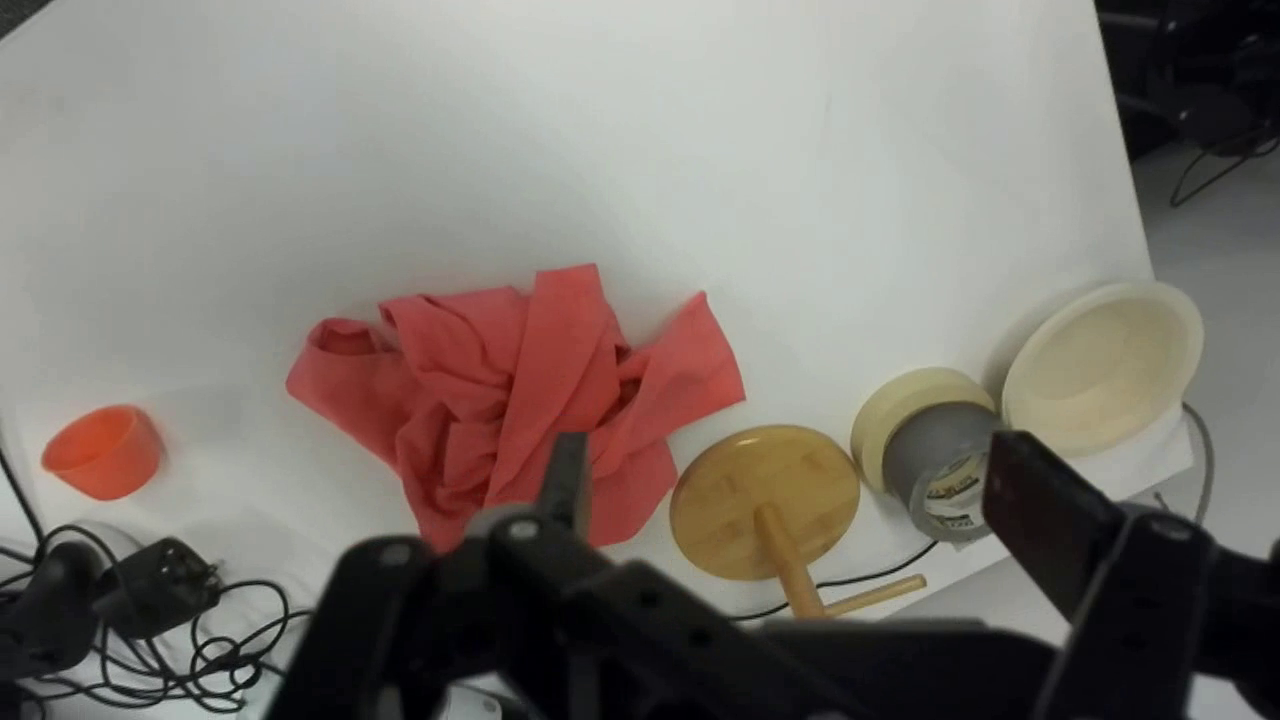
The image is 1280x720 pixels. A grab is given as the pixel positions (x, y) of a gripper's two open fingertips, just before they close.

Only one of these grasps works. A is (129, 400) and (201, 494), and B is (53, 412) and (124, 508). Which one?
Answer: B

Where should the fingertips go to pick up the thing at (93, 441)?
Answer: [[28, 439], [172, 478]]

